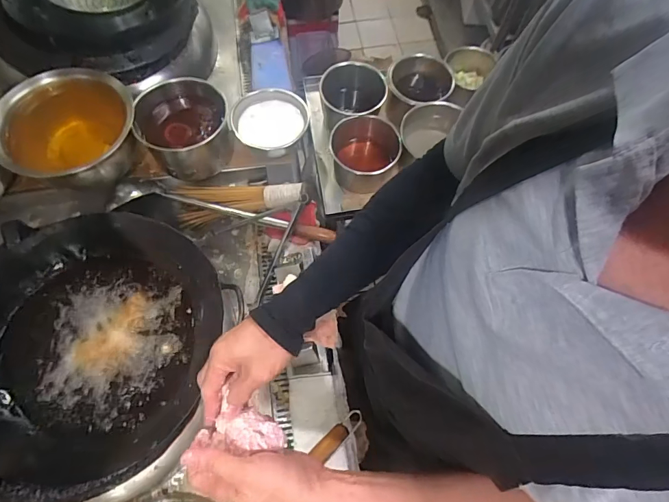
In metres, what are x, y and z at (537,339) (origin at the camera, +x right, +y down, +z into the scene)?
(0.132, 0.058, 0.261)

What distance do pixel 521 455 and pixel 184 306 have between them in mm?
618

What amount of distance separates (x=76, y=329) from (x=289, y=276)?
392 millimetres

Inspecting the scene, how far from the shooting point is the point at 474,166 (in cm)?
33.9

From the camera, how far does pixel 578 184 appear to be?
0.684 ft

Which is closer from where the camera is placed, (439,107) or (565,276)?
(565,276)

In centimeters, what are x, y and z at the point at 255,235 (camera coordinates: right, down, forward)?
(-18.1, -3.5, 91.4)

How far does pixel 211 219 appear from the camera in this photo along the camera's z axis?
2.830ft

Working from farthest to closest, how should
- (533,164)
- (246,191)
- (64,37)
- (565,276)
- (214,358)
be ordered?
(64,37) → (246,191) → (214,358) → (533,164) → (565,276)

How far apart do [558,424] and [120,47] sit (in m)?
1.144

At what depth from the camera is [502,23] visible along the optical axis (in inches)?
53.22

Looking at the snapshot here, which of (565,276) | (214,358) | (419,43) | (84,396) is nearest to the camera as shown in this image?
(565,276)

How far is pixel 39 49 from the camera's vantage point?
892 millimetres

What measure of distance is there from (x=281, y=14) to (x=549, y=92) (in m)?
1.003

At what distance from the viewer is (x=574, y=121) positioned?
0.249 meters

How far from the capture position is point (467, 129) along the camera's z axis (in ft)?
1.259

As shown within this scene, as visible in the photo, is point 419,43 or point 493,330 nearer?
point 493,330

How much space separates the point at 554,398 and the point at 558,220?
0.110 m

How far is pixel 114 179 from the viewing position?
2.749 feet

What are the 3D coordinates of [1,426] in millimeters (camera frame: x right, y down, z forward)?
(-500, 263, 599)

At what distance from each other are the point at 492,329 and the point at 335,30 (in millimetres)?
1752

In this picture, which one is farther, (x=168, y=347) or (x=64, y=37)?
(x=64, y=37)

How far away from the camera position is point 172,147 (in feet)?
2.651
